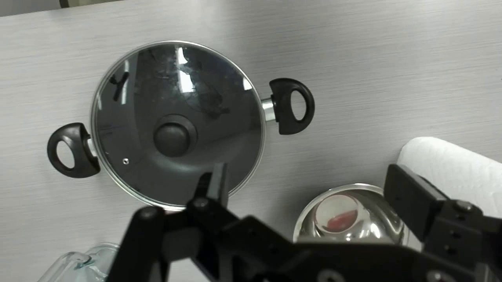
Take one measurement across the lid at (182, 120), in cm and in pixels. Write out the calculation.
Actual size ~ 24.6 cm
Edges: (96, 148), (258, 97)
Apparent size = sqrt((258 - 96)**2 + (148 - 97)**2) = 170 px
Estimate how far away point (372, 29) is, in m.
0.474
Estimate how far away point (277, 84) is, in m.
0.394
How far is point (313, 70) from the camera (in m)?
0.493
